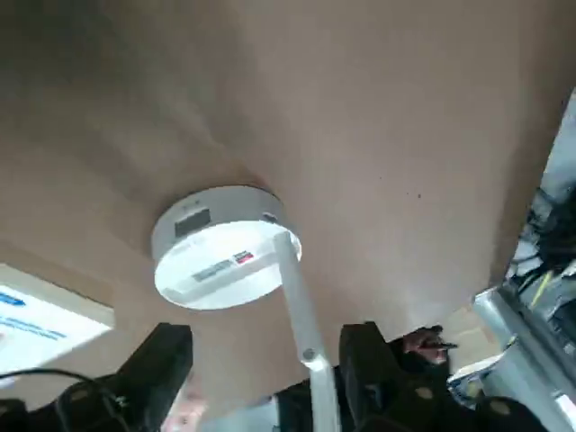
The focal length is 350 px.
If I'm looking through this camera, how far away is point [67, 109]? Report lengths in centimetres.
Roughly 18.4 centimetres.

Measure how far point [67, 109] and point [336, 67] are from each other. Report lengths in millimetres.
It's about 155 millimetres.

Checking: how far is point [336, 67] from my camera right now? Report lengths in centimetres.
Looks like 21.5 centimetres.

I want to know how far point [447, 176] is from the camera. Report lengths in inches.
13.2 inches or so.

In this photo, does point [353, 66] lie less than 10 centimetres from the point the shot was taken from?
No.

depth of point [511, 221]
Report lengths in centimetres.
I'd say 45.8 centimetres.

